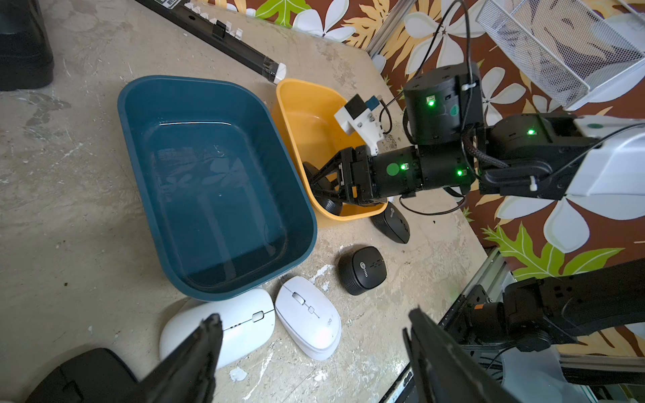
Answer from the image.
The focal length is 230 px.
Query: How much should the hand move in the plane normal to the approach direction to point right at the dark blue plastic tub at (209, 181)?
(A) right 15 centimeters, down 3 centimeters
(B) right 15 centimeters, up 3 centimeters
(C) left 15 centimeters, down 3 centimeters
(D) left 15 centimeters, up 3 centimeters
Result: C
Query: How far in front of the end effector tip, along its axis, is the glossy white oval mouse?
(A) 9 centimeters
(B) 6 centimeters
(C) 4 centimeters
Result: A
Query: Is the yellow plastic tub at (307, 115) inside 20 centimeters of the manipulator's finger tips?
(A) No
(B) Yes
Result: A
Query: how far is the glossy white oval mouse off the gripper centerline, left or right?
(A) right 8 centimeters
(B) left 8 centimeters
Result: B
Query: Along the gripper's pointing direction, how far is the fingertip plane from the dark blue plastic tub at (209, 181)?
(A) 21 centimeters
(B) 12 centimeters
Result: A
